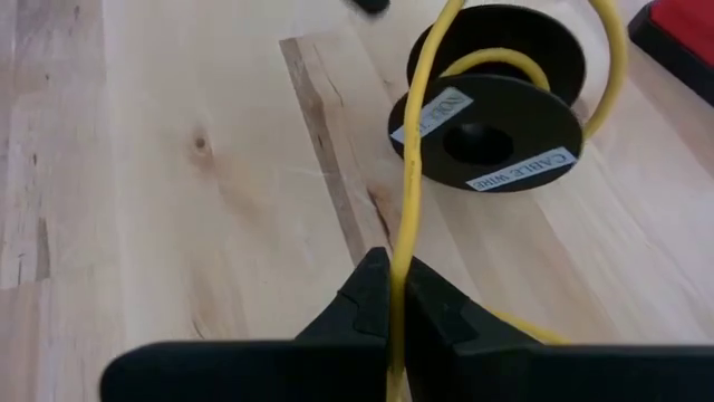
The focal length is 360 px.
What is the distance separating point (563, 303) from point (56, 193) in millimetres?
221

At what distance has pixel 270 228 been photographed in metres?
0.15

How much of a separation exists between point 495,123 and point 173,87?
157 millimetres

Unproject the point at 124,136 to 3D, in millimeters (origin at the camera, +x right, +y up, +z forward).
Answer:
(-112, 31, 170)

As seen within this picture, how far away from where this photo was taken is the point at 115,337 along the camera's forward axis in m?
0.13

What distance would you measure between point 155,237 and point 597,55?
246 millimetres

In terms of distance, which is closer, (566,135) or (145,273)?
(566,135)

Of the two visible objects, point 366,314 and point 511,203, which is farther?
point 511,203

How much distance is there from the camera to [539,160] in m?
0.13

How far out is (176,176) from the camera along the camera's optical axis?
6.41 inches

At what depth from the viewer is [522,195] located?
0.16m

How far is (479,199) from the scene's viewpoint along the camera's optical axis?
16.3cm

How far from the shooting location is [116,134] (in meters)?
0.17

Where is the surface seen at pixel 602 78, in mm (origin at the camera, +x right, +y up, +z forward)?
(133, 68, 195)

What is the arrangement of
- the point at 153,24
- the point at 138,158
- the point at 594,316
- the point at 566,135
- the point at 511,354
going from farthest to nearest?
the point at 153,24
the point at 138,158
the point at 594,316
the point at 566,135
the point at 511,354

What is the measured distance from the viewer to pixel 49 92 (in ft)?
0.59

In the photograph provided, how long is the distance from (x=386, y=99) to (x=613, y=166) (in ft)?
0.38
